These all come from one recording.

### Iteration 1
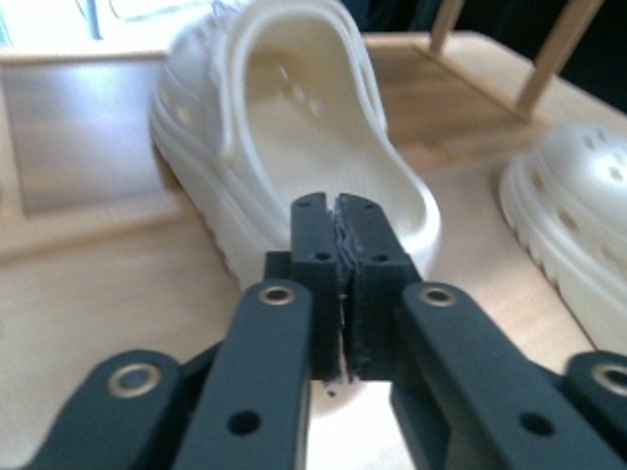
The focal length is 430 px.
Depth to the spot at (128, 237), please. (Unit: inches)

I'd say 9.0 inches.

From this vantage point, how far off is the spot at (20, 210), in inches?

The camera is 8.6 inches from the spot at (20, 210).


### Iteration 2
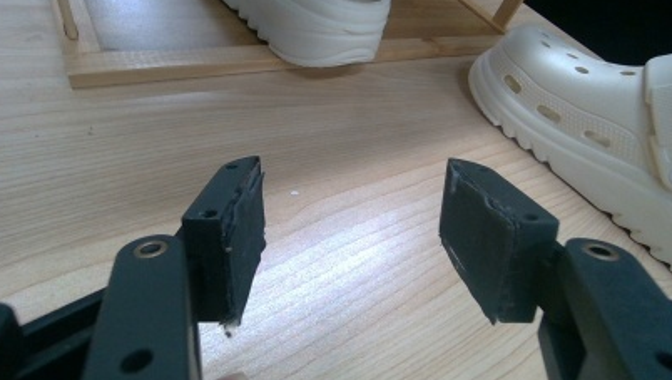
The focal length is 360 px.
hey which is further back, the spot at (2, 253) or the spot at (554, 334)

The spot at (2, 253) is more distant.

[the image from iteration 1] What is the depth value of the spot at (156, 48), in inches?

That's 15.1 inches.

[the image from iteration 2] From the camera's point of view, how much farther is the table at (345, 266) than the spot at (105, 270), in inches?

The gap is 1.4 inches.

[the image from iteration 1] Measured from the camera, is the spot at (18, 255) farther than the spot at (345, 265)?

yes

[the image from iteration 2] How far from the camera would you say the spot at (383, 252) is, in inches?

I'd say 7.6 inches.

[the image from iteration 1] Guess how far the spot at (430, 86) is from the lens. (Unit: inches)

The spot at (430, 86) sits about 17.6 inches away.

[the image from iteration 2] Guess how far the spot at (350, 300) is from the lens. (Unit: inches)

Its depth is about 6.7 inches.

